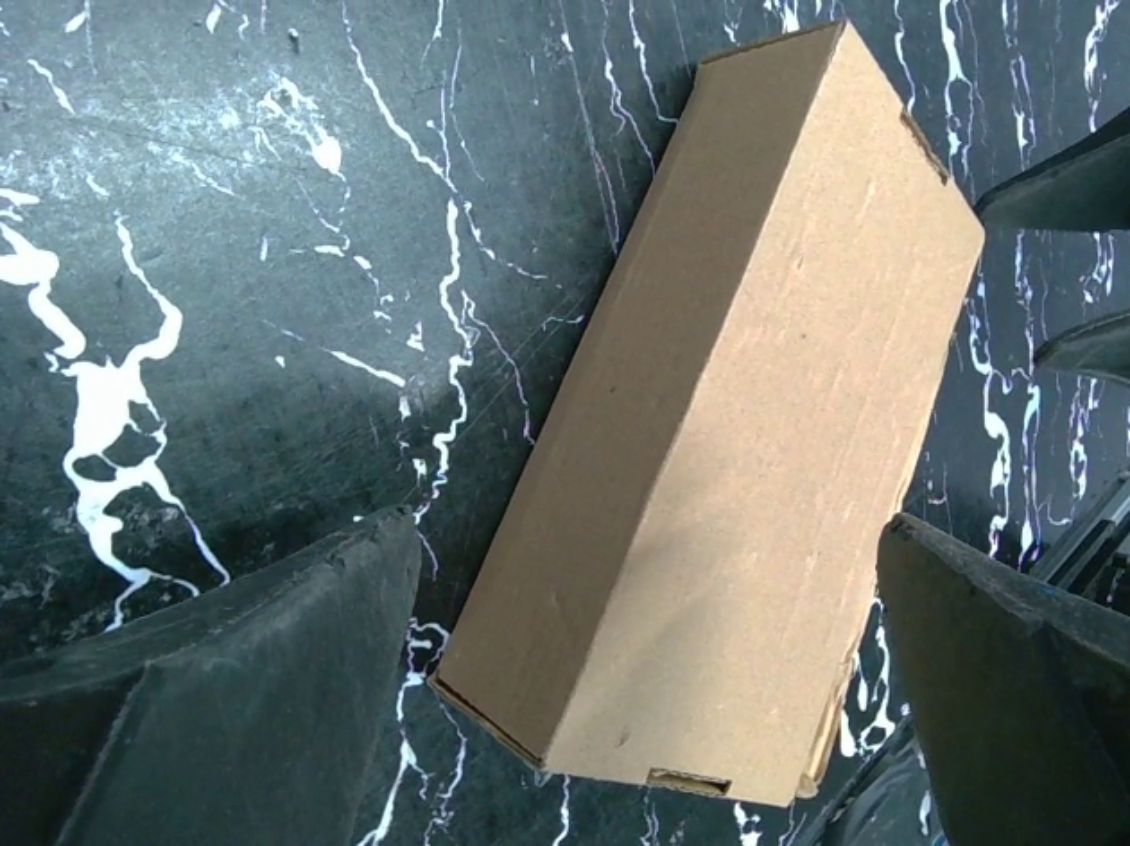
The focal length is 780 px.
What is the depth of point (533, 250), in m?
0.192
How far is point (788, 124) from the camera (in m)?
0.179
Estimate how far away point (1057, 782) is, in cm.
8.5
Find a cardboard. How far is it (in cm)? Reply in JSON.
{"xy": [651, 653], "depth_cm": 16.6}
